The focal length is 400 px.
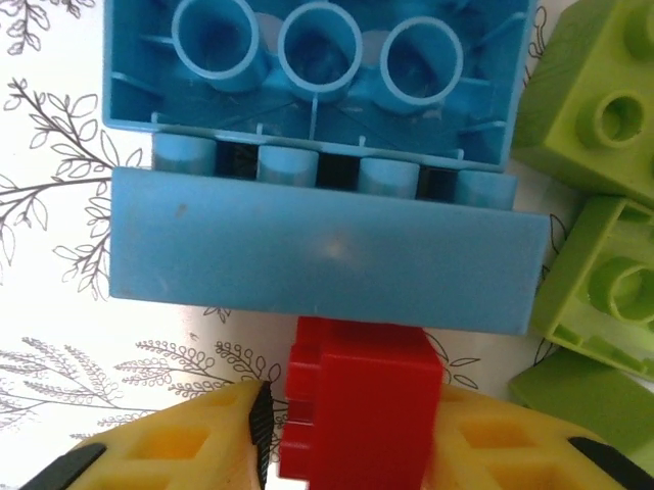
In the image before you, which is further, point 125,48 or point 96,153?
point 96,153

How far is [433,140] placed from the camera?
0.082 meters

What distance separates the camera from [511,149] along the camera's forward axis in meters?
0.081

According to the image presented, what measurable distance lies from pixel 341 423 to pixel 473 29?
75 millimetres

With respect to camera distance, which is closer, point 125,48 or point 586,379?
point 125,48

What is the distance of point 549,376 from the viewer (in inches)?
3.66

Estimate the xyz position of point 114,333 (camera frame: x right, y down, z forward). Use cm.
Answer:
(-4.9, 2.0, 9.1)

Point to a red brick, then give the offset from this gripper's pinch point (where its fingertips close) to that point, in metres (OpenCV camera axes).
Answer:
[363,393], offset (0.004, -0.013, -0.033)

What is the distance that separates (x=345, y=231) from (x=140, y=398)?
7.2cm

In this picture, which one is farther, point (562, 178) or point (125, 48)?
point (562, 178)

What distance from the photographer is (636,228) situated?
8.2 cm

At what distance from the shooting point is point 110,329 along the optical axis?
3.57 inches

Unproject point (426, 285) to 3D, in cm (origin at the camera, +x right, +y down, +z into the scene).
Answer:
(1.4, 0.6, 5.9)

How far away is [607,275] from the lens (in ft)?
0.275

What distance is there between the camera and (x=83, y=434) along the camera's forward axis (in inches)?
3.76

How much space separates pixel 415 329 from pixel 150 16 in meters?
0.072

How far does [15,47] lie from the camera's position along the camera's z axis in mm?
79

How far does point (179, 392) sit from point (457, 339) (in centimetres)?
6.8
